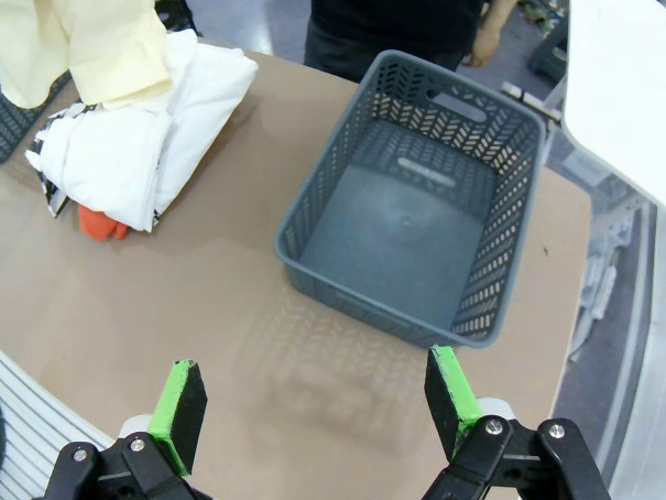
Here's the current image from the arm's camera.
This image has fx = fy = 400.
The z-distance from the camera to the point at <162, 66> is 0.393 meters.
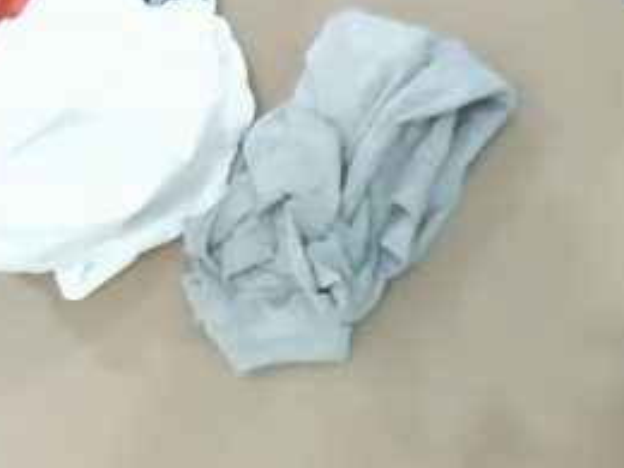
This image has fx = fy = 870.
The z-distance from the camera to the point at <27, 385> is 0.685 meters.
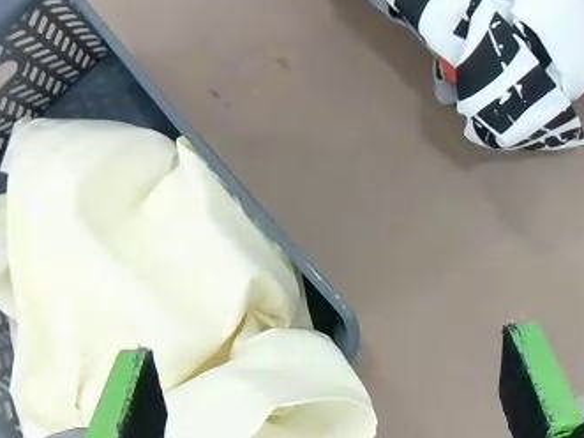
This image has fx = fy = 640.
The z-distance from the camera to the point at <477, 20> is 0.360 meters.
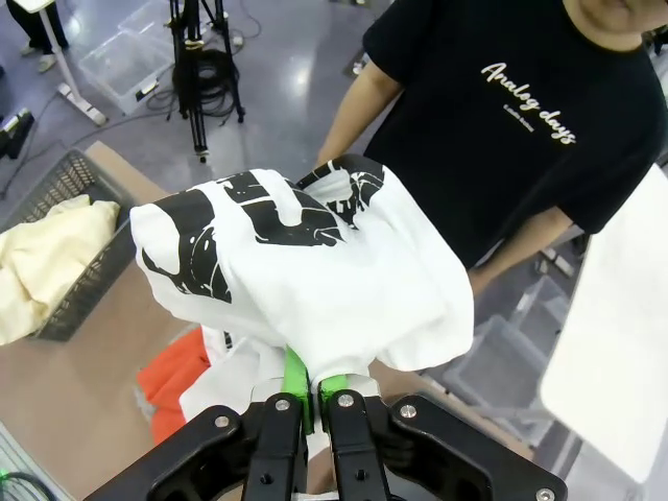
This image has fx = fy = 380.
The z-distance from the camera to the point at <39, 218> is 0.585 meters.
